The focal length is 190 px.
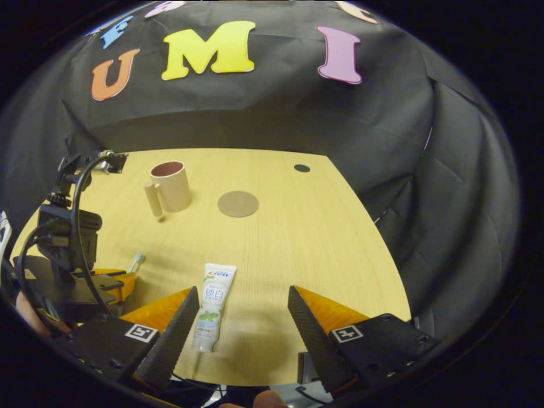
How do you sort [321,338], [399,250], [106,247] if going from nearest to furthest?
[321,338]
[106,247]
[399,250]

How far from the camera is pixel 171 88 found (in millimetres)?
452

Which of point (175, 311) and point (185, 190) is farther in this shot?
point (185, 190)

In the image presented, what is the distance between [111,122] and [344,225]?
959mm

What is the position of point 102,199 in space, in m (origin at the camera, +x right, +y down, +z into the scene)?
(-0.460, -0.018, 0.341)

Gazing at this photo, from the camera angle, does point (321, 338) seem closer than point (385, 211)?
Yes

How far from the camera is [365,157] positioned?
62.8 cm

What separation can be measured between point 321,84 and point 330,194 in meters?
0.417

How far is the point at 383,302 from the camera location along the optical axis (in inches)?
9.20

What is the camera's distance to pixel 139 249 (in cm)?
26.3

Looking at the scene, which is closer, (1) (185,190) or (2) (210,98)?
(1) (185,190)

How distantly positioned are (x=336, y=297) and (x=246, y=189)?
0.354 m

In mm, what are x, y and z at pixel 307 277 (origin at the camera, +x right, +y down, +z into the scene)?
(63, 137, 276)

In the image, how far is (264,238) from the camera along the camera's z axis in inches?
13.31

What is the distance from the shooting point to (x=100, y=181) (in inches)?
15.86

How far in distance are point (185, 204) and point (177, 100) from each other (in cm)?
46.3

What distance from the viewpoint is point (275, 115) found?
561 millimetres

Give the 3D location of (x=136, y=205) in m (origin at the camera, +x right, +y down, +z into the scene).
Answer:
(-0.325, 0.004, 0.353)

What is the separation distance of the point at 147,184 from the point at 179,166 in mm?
102

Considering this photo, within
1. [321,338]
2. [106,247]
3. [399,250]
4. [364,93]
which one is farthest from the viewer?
[399,250]

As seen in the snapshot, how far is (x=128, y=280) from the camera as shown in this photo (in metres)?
0.172

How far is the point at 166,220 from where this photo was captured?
1.111ft

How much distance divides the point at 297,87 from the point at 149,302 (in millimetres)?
721
